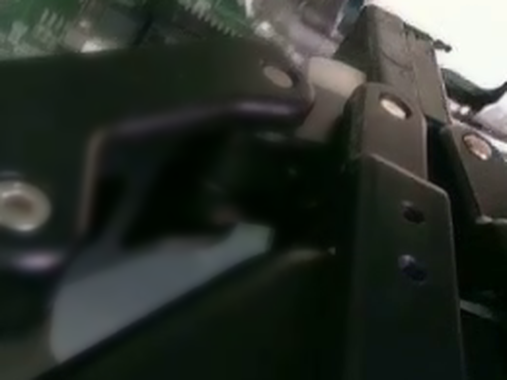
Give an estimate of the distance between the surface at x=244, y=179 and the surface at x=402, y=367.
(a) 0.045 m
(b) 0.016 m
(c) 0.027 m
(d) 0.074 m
a

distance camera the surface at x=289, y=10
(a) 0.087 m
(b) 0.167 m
b

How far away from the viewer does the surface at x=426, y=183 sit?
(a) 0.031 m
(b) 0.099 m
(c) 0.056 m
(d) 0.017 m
b

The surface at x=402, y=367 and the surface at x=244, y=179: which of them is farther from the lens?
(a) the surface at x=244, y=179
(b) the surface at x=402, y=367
a

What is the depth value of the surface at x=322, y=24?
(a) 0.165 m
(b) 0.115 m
a

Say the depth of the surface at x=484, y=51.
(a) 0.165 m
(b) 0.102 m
a

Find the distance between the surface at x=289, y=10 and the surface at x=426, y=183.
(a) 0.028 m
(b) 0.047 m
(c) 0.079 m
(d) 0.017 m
c

